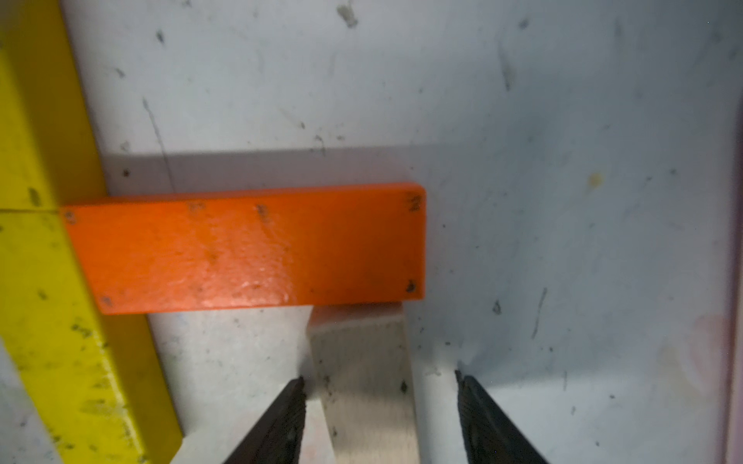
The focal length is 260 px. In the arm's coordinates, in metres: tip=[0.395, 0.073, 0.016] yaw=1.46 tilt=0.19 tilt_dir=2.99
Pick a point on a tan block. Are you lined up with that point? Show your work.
Tan block: pixel (362, 362)
Spot straight below the gripper: (375, 388)
Error right in the picture ≈ -0.004 m
Error up in the picture ≈ 0.021 m
Picture right, in the arm's axes = (cos(yaw), sin(yaw)) = (cos(1.46), sin(1.46)) = (0.111, 0.994)
Picture up, in the arm's axes = (-sin(yaw), cos(yaw)) = (-0.994, 0.111)
Move = error right · picture right + error up · picture up = -0.004 · (0.111, 0.994) + 0.021 · (-0.994, 0.111) = (-0.021, -0.002) m
Target = tip + move = (0.395, 0.073) + (-0.021, -0.002) = (0.374, 0.071) m
Length of the move = √((-0.021)² + (-0.002)²) = 0.021 m
Lined up (within 0.02 m)? 0.021 ≥ 0.02, so no
